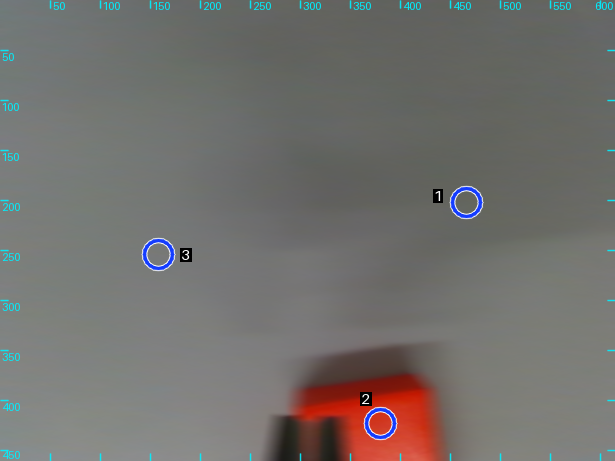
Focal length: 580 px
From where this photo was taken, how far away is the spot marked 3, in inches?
8.2
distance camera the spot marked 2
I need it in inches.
7.6
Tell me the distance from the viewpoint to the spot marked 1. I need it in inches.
8.3
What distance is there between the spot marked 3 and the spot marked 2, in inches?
3.8
